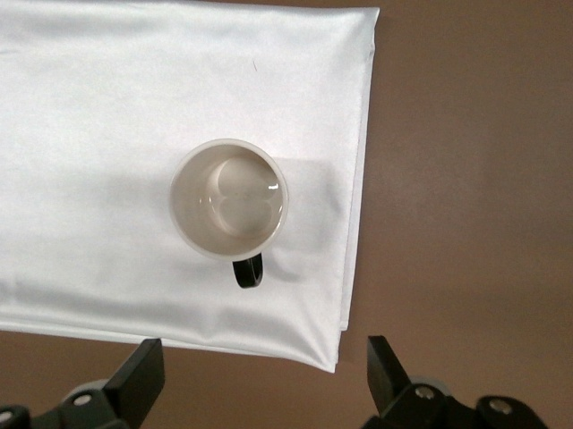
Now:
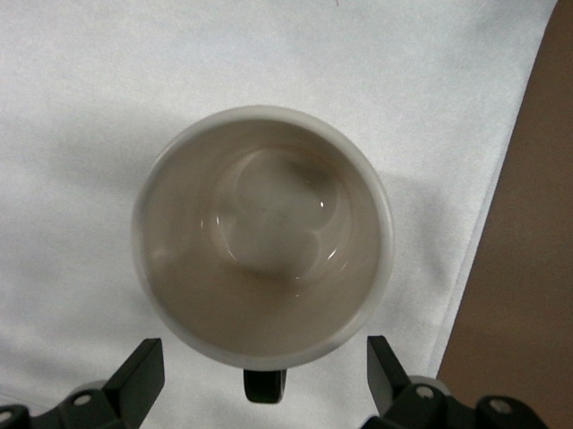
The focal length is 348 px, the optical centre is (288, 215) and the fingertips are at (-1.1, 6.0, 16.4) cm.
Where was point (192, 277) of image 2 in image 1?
[201, 230]
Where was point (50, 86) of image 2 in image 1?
[100, 145]
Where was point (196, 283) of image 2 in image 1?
[204, 233]
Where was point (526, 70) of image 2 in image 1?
[360, 91]
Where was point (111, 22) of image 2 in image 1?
[130, 102]
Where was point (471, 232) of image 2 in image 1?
[352, 184]
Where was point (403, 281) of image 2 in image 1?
[322, 219]
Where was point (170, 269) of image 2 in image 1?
[189, 225]
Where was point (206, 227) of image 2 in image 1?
[204, 208]
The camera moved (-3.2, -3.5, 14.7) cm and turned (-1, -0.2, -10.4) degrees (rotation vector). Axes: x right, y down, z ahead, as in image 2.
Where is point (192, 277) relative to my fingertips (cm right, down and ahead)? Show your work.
Same point in image 1: (201, 230)
Lens distortion: small
Corrected for the turn = (201, 230) rotated by (1, 0.2, 10.4) degrees = (202, 208)
Parallax in y = 208 − 277 = -69 px
Pixels from centre = 208 − 215 = -7 px
Depth = (focal length × move down − pixels from centre × move ahead) / parallax = (348 × (-3.5) − (-7) × 14.7) / (-69) = (-1218 − (-102.9)) / (-69) = -1115.1 / (-69) = 16.2 cm
Right of the camera = (x − centre x) × depth / focal length = (192 − 288) × 16.2 / 348 = -4.5 cm
Down from the camera = (y − centre y) × depth / focal length = (277 − 215) × 16.2 / 348 = 2.9 cm
From the fingertips = (right, down, depth) − fingertips = (-4.5, 2.9, 16.2) − (-1.1, 6.0, 16.4) = (-3.4, -3.1, -0.2) cm
Between the fingers? no
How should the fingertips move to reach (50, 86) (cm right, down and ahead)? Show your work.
Same point in image 1: (100, 145)
Lens distortion: small
Corrected for the turn = (100, 145) rotated by (1, 0.2, 10.4) degrees = (117, 106)
Parallax in x = 117 − 50 = 67 px
Pixels from centre = 117 − 288 = -171 px
Depth = (focal length × move right − pixels from centre × move ahead) / parallax = (348 × (-3.2) − (-171) × 14.7) / 67 = (-1113.6 − (-2513.7)) / 67 = 1400.1 / 67 = 20.9 cm
Right of the camera ≈ -14.5 cm
Down from the camera ≈ -7.9 cm
From the fingertips = (right, down, depth) − fingertips = (-14.5, -7.9, 20.9) − (-1.1, 6.0, 16.4) = (-13.4, -13.9, 4.5) cm
Between the fingers? no
